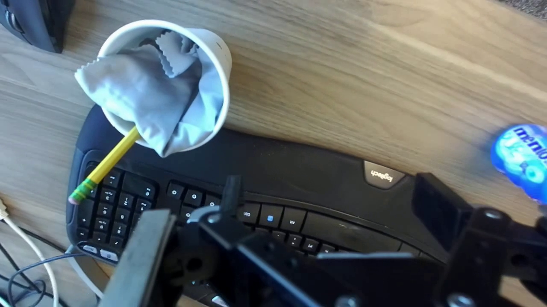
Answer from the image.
Query: How far from the camera would you say the point at (292, 203) is, in cm?
Result: 32.6 centimetres
Query: How far from the camera would you say the point at (420, 267) is, in cm?
Result: 9.2 centimetres
Query: How far from the camera would you say the point at (171, 58) is, in cm?
Result: 20.4 centimetres
Query: How far from the camera would you say the point at (332, 47) is, in cm?
Result: 28.9 centimetres
Query: How far from the camera would you say the point at (462, 177) is, in cm?
Result: 33.7 centimetres
Query: How far from the camera would you say the point at (240, 17) is, in cm?
Result: 28.3 centimetres
